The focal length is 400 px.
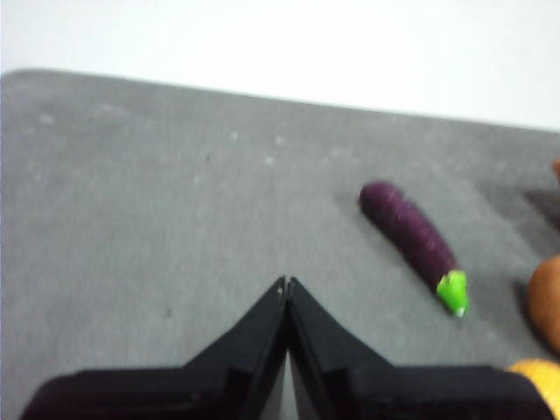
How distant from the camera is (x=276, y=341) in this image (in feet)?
0.33

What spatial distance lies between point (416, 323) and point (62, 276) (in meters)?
0.27

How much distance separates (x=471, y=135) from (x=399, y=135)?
0.503 feet

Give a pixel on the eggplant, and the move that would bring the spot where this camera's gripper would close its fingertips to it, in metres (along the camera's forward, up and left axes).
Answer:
[416, 244], offset (0.224, -0.004, -0.116)

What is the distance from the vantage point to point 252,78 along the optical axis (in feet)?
2.36

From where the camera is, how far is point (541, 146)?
721mm

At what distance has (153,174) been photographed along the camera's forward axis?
437 mm

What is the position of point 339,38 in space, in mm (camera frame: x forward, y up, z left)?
(693, 300, -93)

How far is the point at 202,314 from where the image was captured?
0.28 metres

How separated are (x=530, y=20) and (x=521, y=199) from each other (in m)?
0.39

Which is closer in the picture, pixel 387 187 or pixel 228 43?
pixel 387 187

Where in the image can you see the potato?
(547,302)

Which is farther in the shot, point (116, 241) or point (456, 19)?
point (456, 19)

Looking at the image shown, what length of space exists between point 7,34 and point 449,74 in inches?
30.18

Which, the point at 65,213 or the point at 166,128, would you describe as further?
the point at 166,128

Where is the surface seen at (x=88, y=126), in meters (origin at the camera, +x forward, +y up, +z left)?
(0.517, 0.109, 0.256)

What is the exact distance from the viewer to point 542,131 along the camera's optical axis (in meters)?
0.81

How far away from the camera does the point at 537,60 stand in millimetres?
741

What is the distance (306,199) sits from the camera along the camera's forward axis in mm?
442
